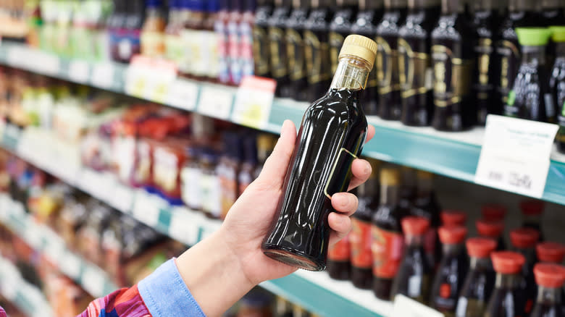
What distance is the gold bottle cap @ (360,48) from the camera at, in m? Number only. 0.729
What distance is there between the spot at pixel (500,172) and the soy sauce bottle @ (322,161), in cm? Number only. 16.7
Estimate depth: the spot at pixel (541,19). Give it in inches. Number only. 33.6
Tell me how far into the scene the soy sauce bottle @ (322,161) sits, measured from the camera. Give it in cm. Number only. 76.0
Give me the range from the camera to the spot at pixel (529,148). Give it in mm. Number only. 753
